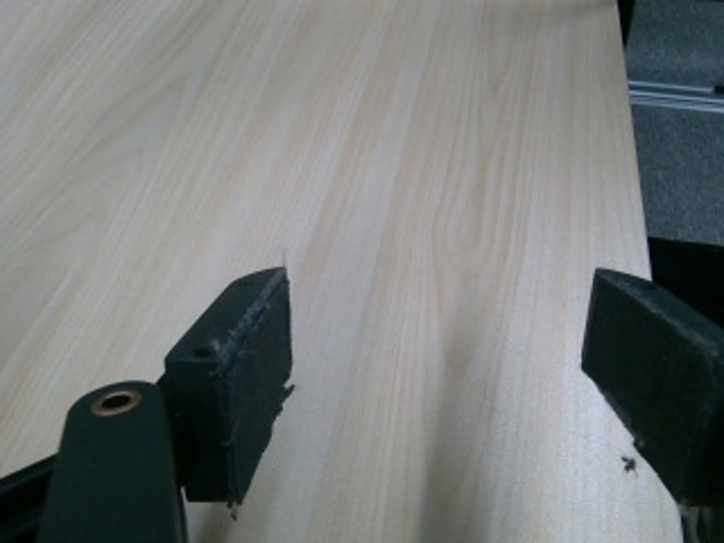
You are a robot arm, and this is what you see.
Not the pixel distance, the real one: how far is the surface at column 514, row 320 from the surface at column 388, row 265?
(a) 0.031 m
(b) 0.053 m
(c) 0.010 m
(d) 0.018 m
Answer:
(b) 0.053 m
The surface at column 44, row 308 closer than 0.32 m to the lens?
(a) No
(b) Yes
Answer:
(b) Yes
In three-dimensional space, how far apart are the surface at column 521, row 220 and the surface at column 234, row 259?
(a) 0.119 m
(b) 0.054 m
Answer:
(a) 0.119 m
